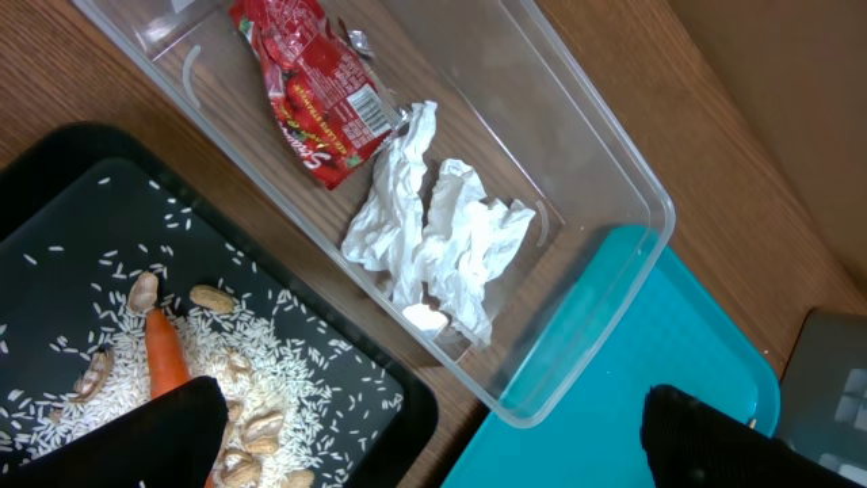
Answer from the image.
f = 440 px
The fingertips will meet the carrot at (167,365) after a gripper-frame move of 5.9 inches left, 3.7 inches down and 4.7 inches forward.
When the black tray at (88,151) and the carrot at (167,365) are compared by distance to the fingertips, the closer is the carrot.
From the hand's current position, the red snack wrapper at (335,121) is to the left.
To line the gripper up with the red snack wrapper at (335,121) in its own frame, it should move 2.5 inches left and 0.8 inches up.
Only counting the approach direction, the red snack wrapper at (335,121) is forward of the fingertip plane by 8.4 inches.
